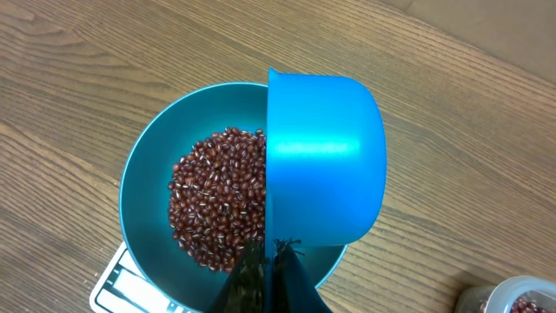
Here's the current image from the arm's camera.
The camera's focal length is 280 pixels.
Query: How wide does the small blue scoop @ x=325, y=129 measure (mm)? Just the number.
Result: 45
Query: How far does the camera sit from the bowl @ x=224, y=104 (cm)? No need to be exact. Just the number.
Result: 23
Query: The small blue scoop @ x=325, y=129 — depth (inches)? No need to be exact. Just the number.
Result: 4
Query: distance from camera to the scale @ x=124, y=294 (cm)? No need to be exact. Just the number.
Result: 25
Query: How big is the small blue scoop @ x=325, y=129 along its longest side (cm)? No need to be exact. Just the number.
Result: 7
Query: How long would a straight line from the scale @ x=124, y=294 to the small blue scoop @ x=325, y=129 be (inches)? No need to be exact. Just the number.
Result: 10
